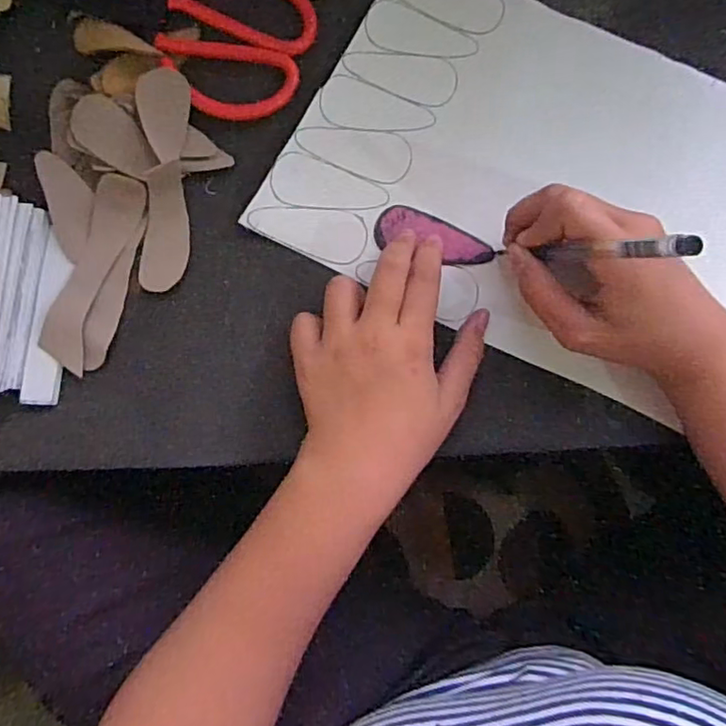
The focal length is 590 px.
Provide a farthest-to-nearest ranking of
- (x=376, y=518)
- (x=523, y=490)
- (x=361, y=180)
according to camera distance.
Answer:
(x=523, y=490), (x=361, y=180), (x=376, y=518)

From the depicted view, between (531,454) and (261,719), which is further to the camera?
(531,454)

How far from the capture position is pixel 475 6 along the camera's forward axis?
350mm

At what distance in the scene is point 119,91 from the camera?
33.3cm

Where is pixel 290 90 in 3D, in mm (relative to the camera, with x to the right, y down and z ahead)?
(-45, -172, 344)

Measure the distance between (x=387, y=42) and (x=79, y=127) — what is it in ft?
0.650

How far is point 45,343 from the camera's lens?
13.44 inches

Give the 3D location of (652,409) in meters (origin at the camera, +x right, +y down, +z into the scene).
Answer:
(0.157, 0.020, 0.343)

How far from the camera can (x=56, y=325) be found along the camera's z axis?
0.339m

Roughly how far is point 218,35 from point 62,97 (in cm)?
10.6

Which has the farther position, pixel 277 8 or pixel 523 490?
pixel 523 490

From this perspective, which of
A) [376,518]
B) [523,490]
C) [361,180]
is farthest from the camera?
[523,490]

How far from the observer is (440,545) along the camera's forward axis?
1.728 feet

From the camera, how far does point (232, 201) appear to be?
34.8 centimetres

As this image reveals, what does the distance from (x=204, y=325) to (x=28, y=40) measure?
21.9 centimetres

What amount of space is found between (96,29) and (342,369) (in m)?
0.272

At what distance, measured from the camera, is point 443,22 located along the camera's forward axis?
0.350 m

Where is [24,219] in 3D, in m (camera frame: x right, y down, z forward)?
(-0.197, -0.085, 0.323)

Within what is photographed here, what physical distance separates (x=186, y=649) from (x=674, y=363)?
0.942ft

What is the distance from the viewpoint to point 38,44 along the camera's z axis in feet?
1.118

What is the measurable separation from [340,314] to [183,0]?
0.229 m

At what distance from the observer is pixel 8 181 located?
1.126 feet
